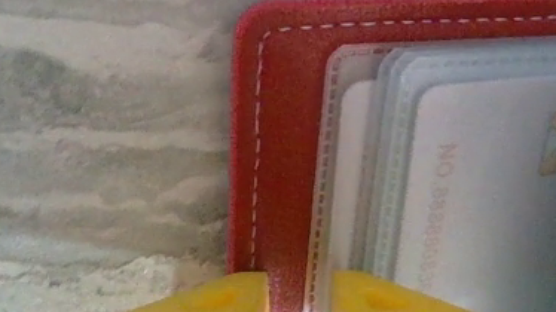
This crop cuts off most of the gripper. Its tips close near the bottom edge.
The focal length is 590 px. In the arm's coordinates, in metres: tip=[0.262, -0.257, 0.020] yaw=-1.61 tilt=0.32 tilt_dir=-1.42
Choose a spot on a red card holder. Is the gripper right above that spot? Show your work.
Red card holder: at (277, 115)
Where the gripper would land: (296, 297)
Error right in the image ≈ -0.001 m
Error up in the image ≈ 0.033 m
Image right, in the arm's axes = (cos(yaw), sin(yaw)) = (cos(-1.61), sin(-1.61)) = (-0.039, -0.999)
Image up, in the arm's axes = (-sin(yaw), cos(yaw)) = (0.999, -0.039)
Move = error right * image right + error up * image up = -0.001 * (-0.039, -0.999) + 0.033 * (0.999, -0.039) = (0.033, 0.000) m
New position = tip + move = (0.262, -0.257) + (0.033, 0.000) = (0.295, -0.257) m
Length of the move = sqrt(0.033^2 + 0.000^2) = 0.033 m
Lined up (within 0.02 m)? 0.033 >= 0.02, so no
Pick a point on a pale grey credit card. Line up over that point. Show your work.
Pale grey credit card: at (492, 187)
Where the gripper would land: (296, 297)
Error right in the image ≈ 0.031 m
Error up in the image ≈ 0.018 m
Image right, in the arm's axes = (cos(yaw), sin(yaw)) = (cos(-1.61), sin(-1.61)) = (-0.039, -0.999)
Image up, in the arm's axes = (-sin(yaw), cos(yaw)) = (0.999, -0.039)
Move = error right * image right + error up * image up = 0.031 * (-0.039, -0.999) + 0.018 * (0.999, -0.039) = (0.017, -0.032) m
New position = tip + move = (0.262, -0.257) + (0.017, -0.032) = (0.279, -0.289) m
Length of the move = sqrt(0.017^2 + (-0.032)^2) = 0.036 m
Already lined up (within 0.02 m)? 0.036 >= 0.02, so no
